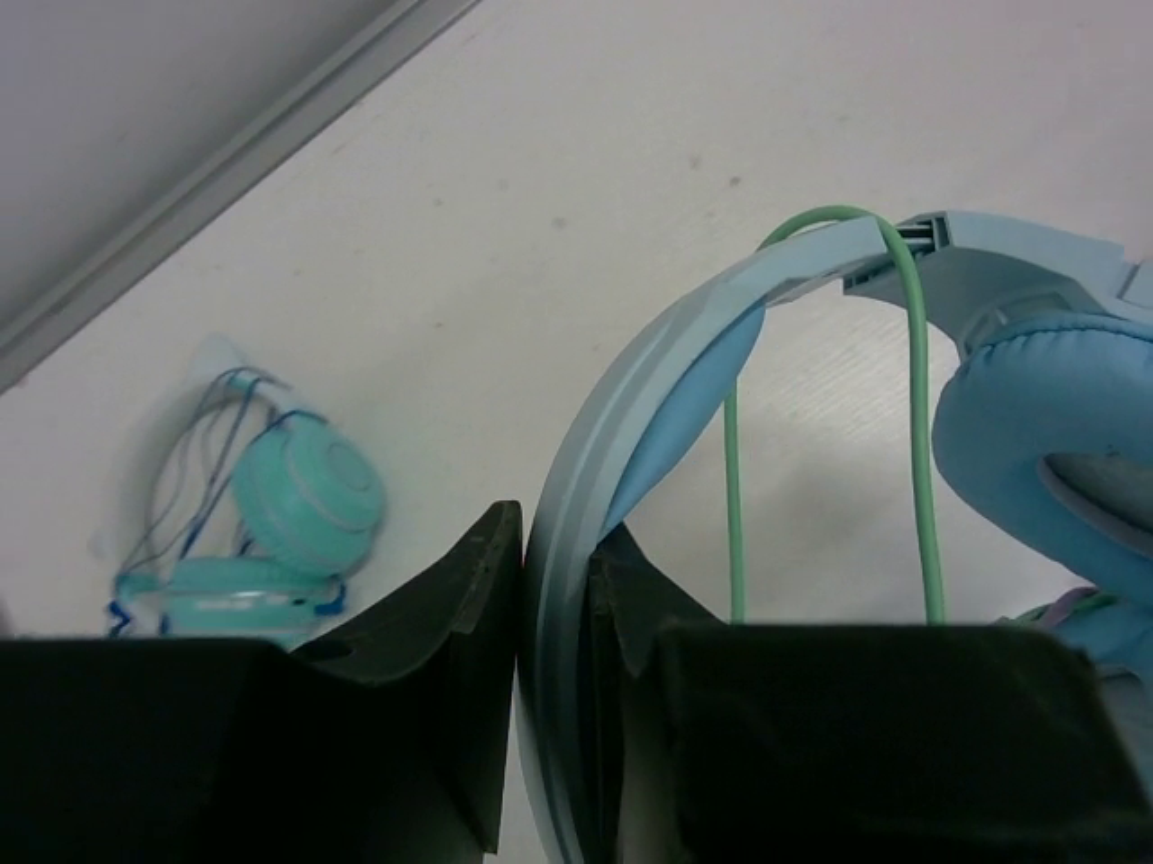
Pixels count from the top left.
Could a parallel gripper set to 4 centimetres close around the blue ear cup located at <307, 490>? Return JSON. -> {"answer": false}
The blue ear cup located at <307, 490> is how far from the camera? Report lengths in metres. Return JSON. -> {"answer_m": 0.374}
